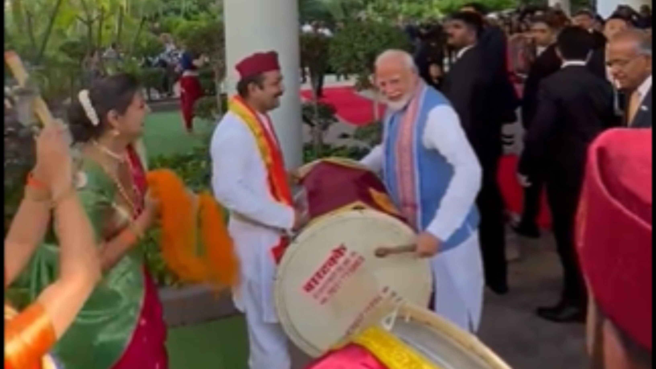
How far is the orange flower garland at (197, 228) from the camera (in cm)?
330.9
